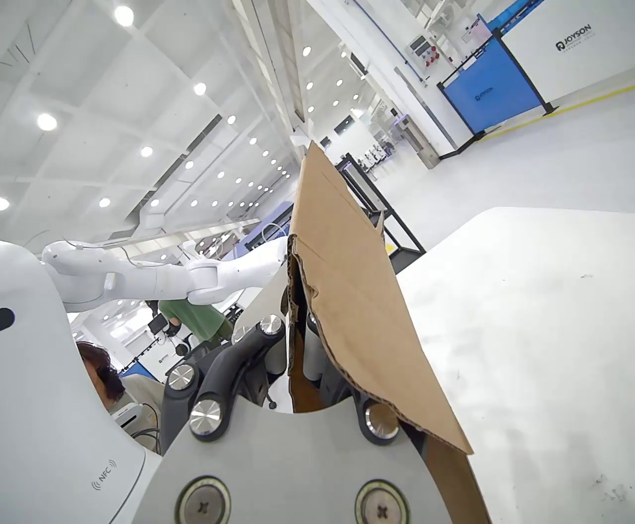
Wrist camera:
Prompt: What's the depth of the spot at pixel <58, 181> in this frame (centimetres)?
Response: 299.6 cm

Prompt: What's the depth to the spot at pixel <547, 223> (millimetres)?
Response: 408 mm

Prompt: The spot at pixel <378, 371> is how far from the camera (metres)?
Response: 0.067 m

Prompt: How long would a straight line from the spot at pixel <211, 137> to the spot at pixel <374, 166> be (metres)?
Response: 3.330 m

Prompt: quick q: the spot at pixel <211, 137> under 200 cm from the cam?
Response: No

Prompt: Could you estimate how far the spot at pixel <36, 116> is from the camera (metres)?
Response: 2.313 m

